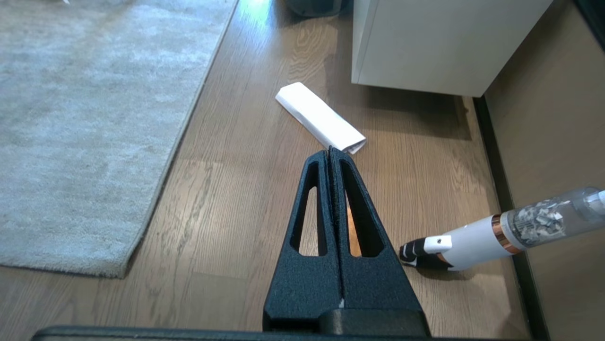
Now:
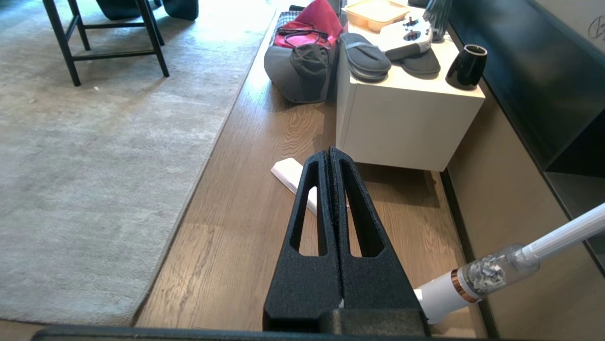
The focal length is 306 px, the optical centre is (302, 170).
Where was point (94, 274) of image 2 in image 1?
[82, 217]
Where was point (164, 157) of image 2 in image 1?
[152, 84]
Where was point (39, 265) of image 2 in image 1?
[21, 207]
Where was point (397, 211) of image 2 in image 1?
[421, 145]
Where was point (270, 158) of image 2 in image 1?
[274, 83]
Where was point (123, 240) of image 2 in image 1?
[110, 179]
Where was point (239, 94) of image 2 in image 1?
[236, 6]
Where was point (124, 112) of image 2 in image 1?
[102, 30]
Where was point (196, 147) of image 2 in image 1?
[188, 71]
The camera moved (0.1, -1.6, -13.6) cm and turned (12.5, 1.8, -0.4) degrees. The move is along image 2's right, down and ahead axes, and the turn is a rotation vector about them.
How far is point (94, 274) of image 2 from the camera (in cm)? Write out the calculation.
In image 1: (82, 217)
Lens distortion: small
With the camera's turn undone = (82, 217) rotated by (-12.5, -1.8, 0.4) degrees = (52, 289)
Disparity in x = 52 - 94 = -42 px
Pixels from centre = 52 - 302 = -250 px
Depth = (focal length · move right - pixels from centre · move ahead) / disparity = (306 · 0.1 - (-250) · (-13.6)) / (-42) = (30.6 - 3400) / (-42) = -3369.4 / (-42) = 80.2 cm
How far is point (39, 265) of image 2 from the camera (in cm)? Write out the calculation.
In image 1: (21, 207)
Lens distortion: small
With the camera's turn undone = (21, 207) rotated by (-12.5, -1.8, 0.4) degrees = (-13, 278)
Disparity in x = -13 - 39 = -52 px
Pixels from centre = -13 - 302 = -315 px
Depth = (focal length · move right - pixels from centre · move ahead) / disparity = (306 · 0.1 - (-315) · (-13.6)) / (-52) = (30.6 - 4284) / (-52) = -4253.4 / (-52) = 81.8 cm
